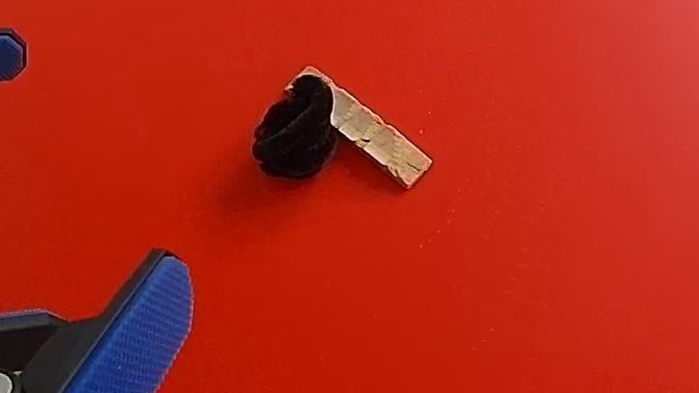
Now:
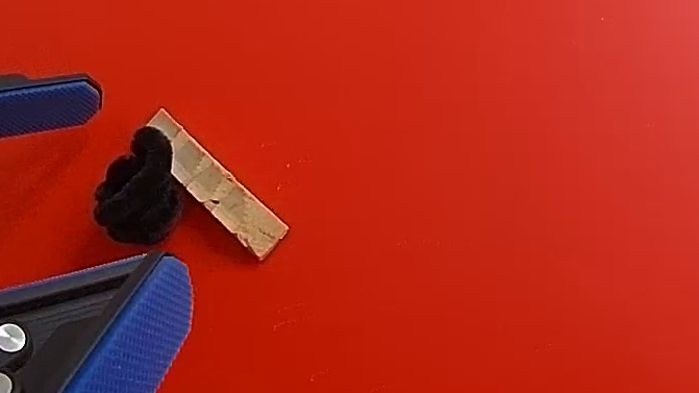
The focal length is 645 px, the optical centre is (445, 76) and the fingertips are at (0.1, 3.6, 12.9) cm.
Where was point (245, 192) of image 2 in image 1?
[395, 132]
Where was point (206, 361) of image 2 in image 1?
[356, 277]
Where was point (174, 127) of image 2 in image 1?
[325, 79]
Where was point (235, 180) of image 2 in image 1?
[385, 123]
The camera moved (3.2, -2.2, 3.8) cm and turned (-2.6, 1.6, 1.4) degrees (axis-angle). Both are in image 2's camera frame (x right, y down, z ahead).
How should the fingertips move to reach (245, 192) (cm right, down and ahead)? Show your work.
Match in image 1: (395, 132)
Lens distortion: small
Corrected for the turn = (395, 132) rotated by (2.6, -1.6, -1.4) degrees = (378, 104)
Shift in x = 378 − 245 = 133 px
Pixels from centre = 378 − 445 = -67 px
Depth = (focal length × move right − pixels from centre × move ahead) ÷ shift = (645 × 3.2 − (-67) × 3.8) ÷ 133 = (2064 − (-254.6)) ÷ 133 = 2318.6 ÷ 133 = 17.4 cm
Right of the camera ≈ -5.6 cm
Down from the camera ≈ 3.3 cm
From the fingertips = (right, down, depth) − fingertips = (-5.6, 3.3, 17.4) − (0.1, 3.6, 12.9) = (-5.7, -0.3, 4.5) cm
Between the fingers? no
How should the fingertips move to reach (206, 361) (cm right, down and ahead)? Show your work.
Match in image 1: (356, 277)
Lens distortion: too large to triangulate
Depth by eye ≈ 14.9 cm
Right of the camera ≈ -6.3 cm
Down from the camera ≈ 7.5 cm
From the fingertips = (right, down, depth) − fingertips = (-6.3, 7.5, 14.9) − (0.1, 3.6, 12.9) = (-6.4, 3.9, 2.0) cm
Between the fingers? no
